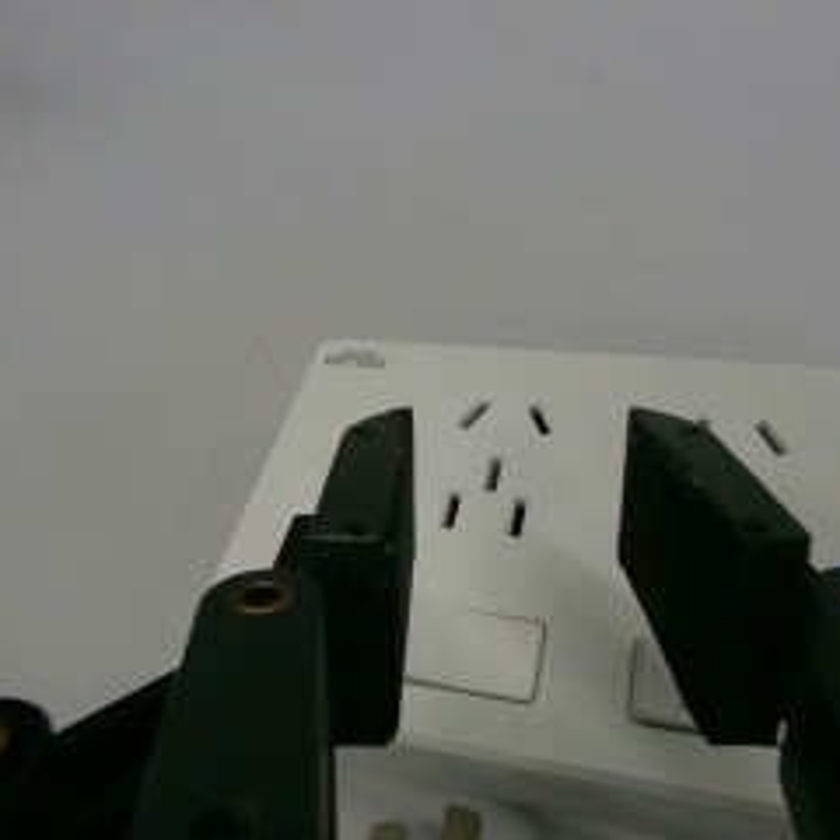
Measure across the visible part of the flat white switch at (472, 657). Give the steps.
True size ≈ 1.2 cm
Opposite edges: (466, 690), (480, 614)
Apparent size = √((480 − 466)² + (690 − 614)²) = 77 px
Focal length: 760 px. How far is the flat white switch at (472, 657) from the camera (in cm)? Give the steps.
Distance from the camera = focal length × true size ÷ apparent size = 760 × 1.2 ÷ 77 = 11.8 cm
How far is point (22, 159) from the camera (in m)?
0.313
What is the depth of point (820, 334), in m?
0.188
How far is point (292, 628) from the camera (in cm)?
6.4
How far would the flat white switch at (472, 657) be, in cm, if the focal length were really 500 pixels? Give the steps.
Distance from the camera = focal length × true size ÷ apparent size = 500 × 1.2 ÷ 77 = 7.8 cm
